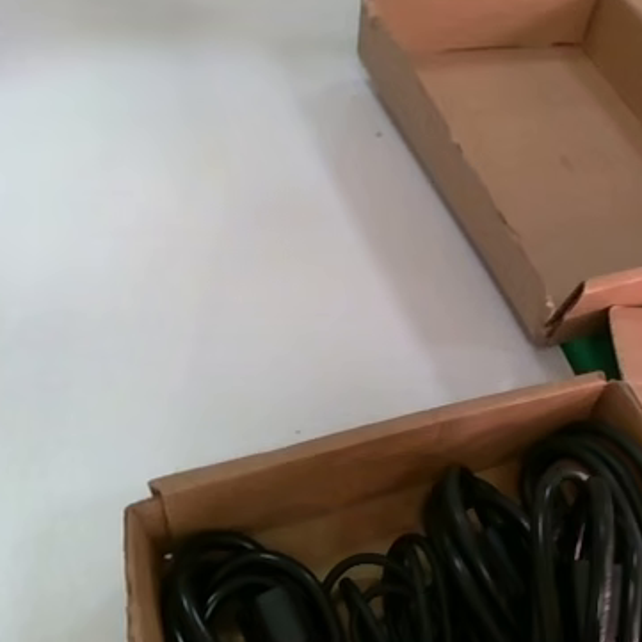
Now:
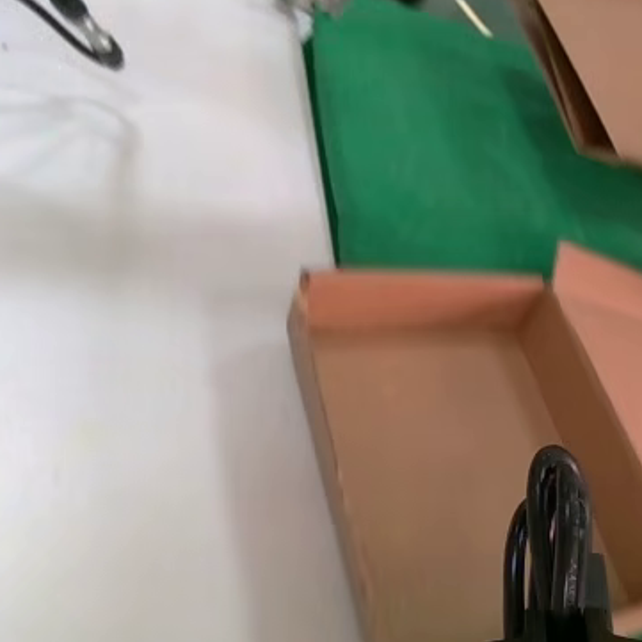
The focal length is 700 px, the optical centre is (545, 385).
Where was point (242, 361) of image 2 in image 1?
[325, 95]
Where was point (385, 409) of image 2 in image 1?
[473, 119]
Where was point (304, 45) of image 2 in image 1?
out of view
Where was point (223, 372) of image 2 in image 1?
[310, 105]
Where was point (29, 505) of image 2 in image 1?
[172, 220]
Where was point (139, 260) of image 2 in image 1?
[200, 20]
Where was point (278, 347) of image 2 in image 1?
[355, 82]
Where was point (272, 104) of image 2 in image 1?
out of view
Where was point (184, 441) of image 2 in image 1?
[292, 162]
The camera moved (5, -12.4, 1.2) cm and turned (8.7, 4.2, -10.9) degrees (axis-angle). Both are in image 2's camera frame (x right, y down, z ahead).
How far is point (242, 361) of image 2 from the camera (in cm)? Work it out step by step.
Match in image 1: (325, 95)
Lens distortion: small
Without the rotation = (325, 95) rotated by (-8.7, -4.2, 10.9) degrees = (329, 168)
Disparity in y = 168 - 361 = -193 px
Pixels from centre = 168 - 385 = -217 px
Depth = (focal length × move down - pixels from centre × move ahead) / disparity = (700 × (-12.4) - (-217) × 1.2) / (-193) = (-8680 - (-260.4)) / (-193) = -8419.6 / (-193) = 43.6 cm
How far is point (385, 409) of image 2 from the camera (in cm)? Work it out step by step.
Match in image 1: (473, 119)
Lens distortion: small
Without the rotation = (473, 119) rotated by (-8.7, -4.2, 10.9) degrees = (465, 220)
Disparity in y = 220 - 409 = -189 px
Pixels from centre = 220 - 385 = -165 px
Depth = (focal length × move down - pixels from centre × move ahead) / disparity = (700 × (-12.4) - (-165) × 1.2) / (-189) = (-8680 - (-198)) / (-189) = -8482 / (-189) = 44.9 cm
